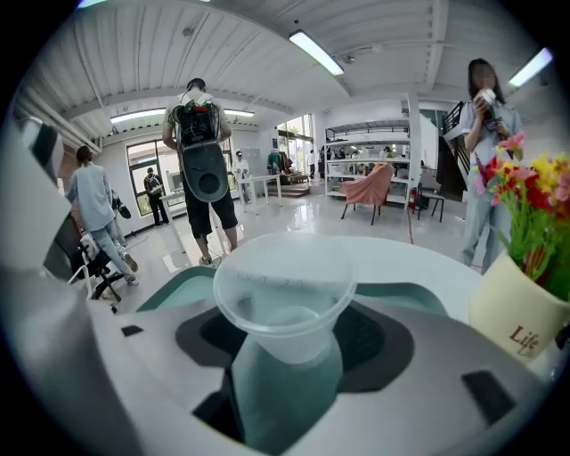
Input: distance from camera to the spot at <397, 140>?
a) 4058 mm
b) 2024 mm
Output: b) 2024 mm
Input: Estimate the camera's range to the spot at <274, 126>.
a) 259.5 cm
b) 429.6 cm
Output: b) 429.6 cm
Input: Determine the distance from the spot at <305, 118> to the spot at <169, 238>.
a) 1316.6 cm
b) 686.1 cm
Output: b) 686.1 cm
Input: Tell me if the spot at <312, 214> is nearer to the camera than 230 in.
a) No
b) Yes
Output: b) Yes
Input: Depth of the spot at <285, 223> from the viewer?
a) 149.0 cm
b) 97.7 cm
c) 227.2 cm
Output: c) 227.2 cm
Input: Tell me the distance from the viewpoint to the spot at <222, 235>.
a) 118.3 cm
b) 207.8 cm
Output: b) 207.8 cm
